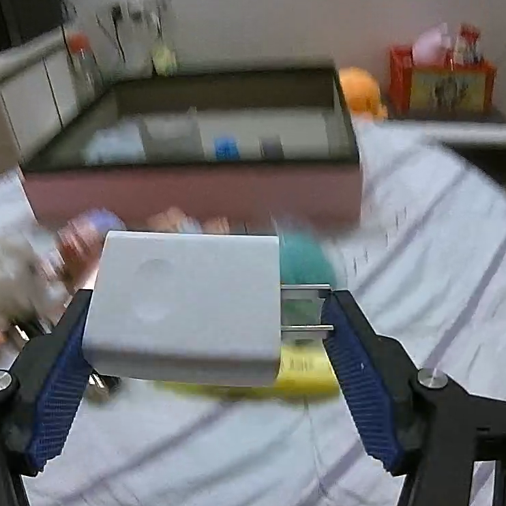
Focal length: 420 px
Could you tell me whether the white charger would fit into a gap 2 cm wide? (yes/no) -> no
What distance is the orange plush from the camera at? Use a full sentence. -> Seen from the camera, the orange plush lies at a depth of 109.8 cm.
Can you tell how far the white charger is from the camera? Use a full sentence. -> The distance between the lens and the white charger is 10.2 cm.
